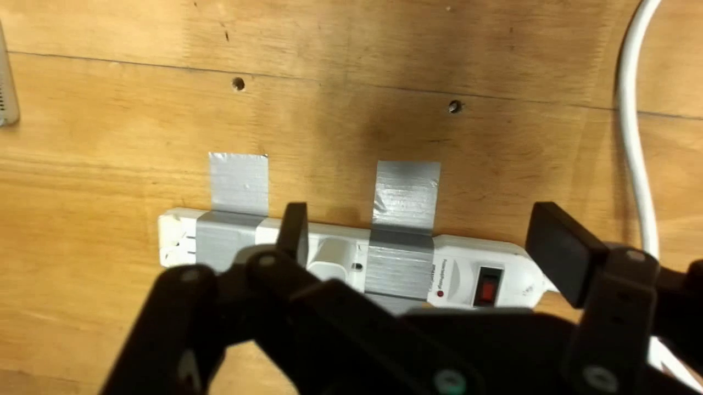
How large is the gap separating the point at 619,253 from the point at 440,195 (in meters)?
0.181

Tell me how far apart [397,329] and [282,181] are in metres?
0.242

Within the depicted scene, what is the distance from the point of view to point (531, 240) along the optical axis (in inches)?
6.20

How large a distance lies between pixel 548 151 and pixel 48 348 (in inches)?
18.25

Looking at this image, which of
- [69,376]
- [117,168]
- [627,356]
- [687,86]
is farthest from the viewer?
[69,376]

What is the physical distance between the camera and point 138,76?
1.003 feet

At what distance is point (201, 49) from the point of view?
11.58 inches

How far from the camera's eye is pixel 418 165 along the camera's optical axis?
29.1cm

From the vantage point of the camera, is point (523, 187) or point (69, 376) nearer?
point (523, 187)

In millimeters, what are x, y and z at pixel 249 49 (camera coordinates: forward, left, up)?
(289, 73, 108)

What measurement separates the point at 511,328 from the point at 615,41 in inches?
9.74

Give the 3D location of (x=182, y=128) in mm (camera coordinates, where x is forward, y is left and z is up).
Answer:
(311, 131, 55)

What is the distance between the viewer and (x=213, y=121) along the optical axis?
1.003ft

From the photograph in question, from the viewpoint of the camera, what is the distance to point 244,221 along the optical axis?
310mm

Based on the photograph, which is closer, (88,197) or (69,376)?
(88,197)

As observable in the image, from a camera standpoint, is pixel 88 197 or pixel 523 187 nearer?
pixel 523 187

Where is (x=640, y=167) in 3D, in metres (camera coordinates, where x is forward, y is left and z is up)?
(0.257, -0.183, 0.021)

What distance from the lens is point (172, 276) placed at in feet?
0.341

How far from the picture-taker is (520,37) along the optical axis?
26.2cm

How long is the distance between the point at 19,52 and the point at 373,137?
285mm

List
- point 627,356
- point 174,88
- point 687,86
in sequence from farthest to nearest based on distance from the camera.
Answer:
point 174,88
point 687,86
point 627,356

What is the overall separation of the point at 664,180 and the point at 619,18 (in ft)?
0.359

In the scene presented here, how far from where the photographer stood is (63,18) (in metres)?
0.304
